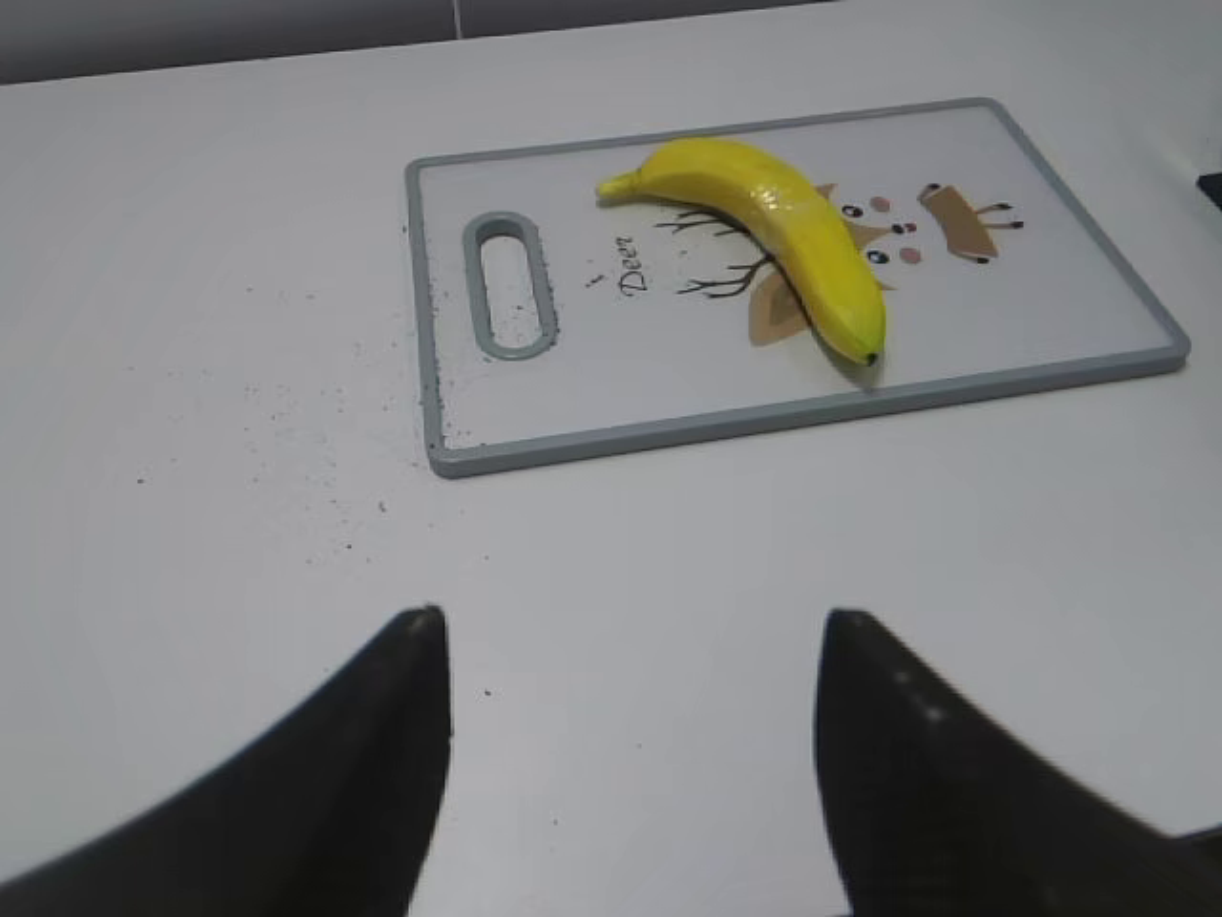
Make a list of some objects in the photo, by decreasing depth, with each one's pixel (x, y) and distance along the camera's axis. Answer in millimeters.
- white cutting board: [999, 281]; 469 mm
- yellow banana: [779, 207]; 465 mm

